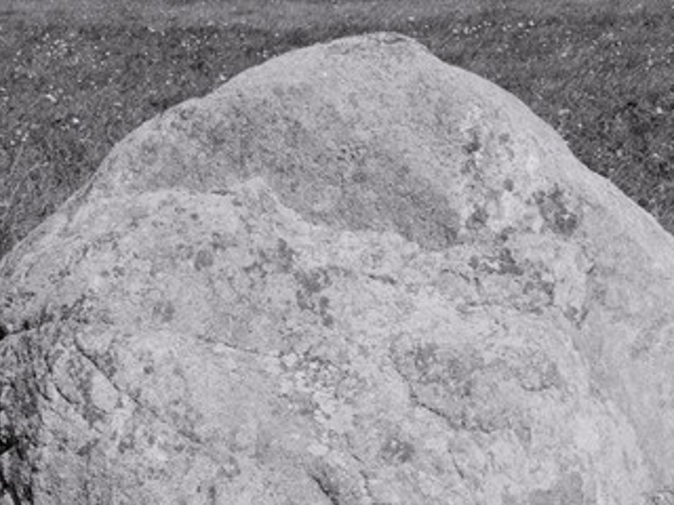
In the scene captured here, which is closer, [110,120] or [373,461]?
[373,461]

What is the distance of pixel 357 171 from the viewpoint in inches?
159

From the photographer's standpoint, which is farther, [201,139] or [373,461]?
[201,139]

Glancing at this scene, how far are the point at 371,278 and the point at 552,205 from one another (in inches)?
25.4

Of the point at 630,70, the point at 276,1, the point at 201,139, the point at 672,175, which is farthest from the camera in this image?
the point at 276,1

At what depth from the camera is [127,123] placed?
347 inches

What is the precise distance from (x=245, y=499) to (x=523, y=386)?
82 cm

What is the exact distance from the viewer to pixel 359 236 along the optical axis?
3.93m

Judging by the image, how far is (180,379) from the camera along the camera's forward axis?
354 centimetres

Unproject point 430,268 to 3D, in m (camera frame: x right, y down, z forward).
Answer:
(0.27, 0.05, 3.88)

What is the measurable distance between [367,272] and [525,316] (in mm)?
468

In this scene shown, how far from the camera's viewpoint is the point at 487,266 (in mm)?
3891

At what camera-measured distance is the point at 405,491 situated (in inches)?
138

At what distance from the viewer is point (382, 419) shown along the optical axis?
3.55 metres

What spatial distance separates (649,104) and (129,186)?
593 centimetres

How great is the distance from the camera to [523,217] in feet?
13.1

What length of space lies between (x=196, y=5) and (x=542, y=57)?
15.4 ft

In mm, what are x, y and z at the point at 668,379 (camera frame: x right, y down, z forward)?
(1006, 388, 4048)

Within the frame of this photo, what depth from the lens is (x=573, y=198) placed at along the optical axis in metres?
4.09

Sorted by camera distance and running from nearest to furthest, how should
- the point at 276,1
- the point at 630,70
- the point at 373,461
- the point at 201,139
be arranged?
1. the point at 373,461
2. the point at 201,139
3. the point at 630,70
4. the point at 276,1

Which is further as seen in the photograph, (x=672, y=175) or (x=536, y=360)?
(x=672, y=175)

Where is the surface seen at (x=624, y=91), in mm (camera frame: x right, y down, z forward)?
(2068, -1159, 9646)

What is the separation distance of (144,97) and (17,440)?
6.19 m
